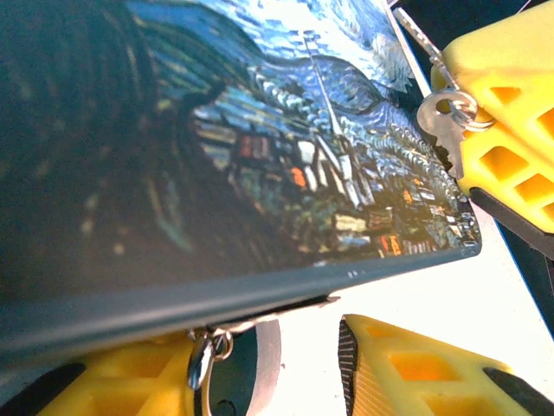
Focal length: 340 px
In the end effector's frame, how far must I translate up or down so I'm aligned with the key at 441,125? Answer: 5.1 cm up
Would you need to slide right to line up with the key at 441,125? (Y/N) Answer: Y
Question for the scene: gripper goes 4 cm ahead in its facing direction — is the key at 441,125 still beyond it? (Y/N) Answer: N
